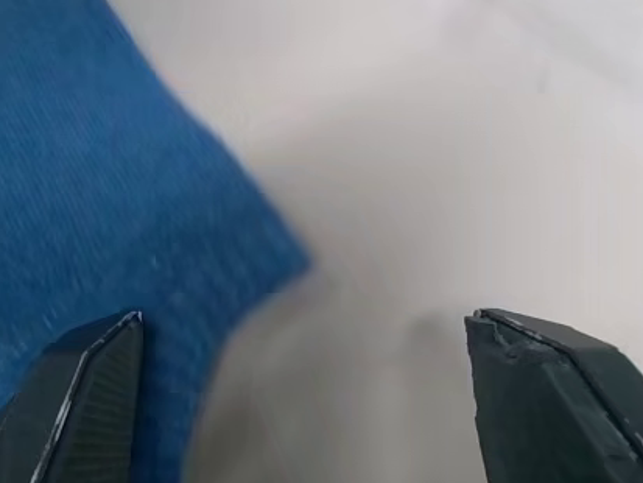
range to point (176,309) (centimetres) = 11
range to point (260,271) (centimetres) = 11
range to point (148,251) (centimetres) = 11
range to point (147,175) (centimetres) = 12
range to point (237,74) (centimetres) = 14
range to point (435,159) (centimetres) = 15
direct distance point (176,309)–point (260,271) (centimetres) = 2
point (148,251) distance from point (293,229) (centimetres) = 3
